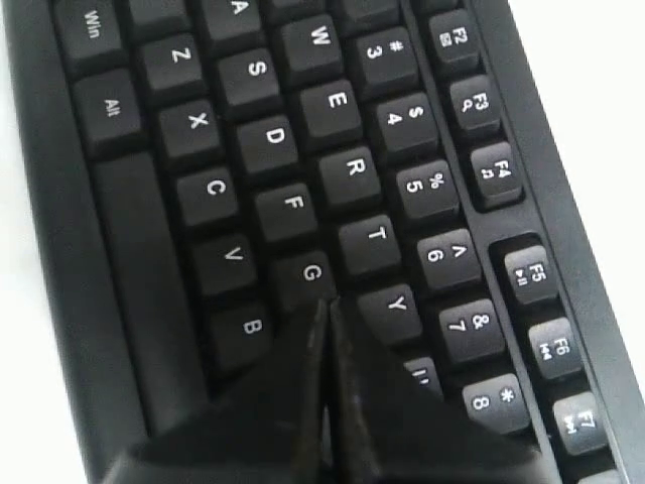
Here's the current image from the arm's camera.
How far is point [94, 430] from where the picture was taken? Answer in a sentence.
It's roughly 12.8 cm from the lens.

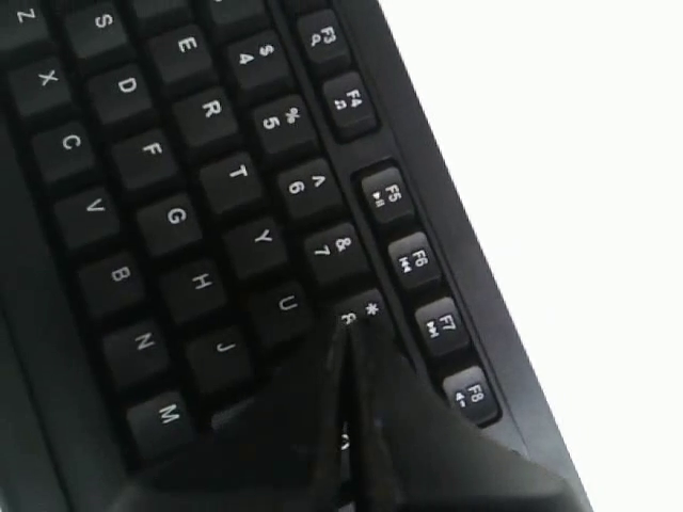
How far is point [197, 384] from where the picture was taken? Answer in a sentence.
It's roughly 13.4 cm from the lens.

